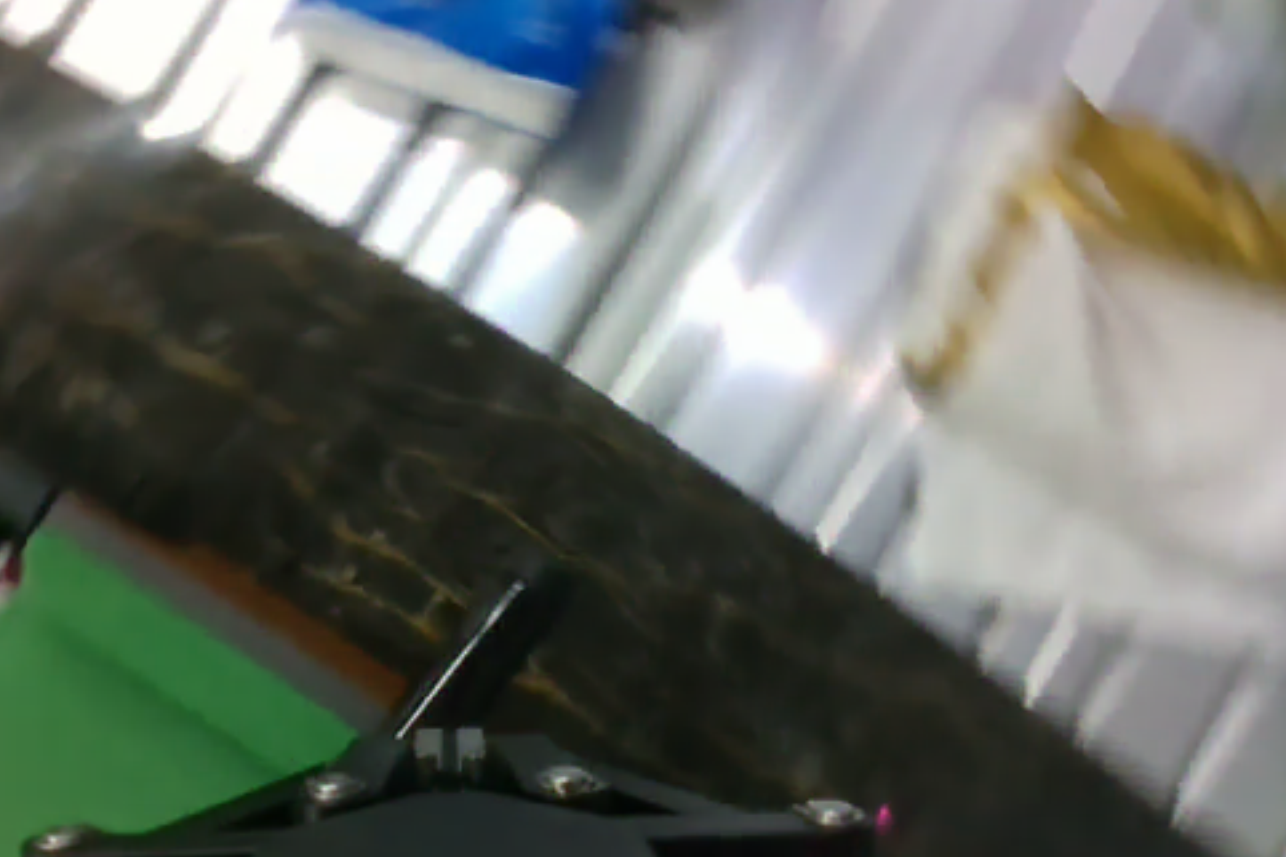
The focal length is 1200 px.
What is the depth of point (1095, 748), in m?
0.387
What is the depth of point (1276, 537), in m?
0.369
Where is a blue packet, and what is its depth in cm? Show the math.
Location: (484, 28)
Edge pixels: (305, 42), (614, 42)
Size in the image = 614 - 305 = 309 px
Real size: about 10.1 cm
Distance from the camera = focal length * real size / size in the image = 1200 * 10.1 / 309 = 39.2 cm
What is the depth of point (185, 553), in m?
0.386
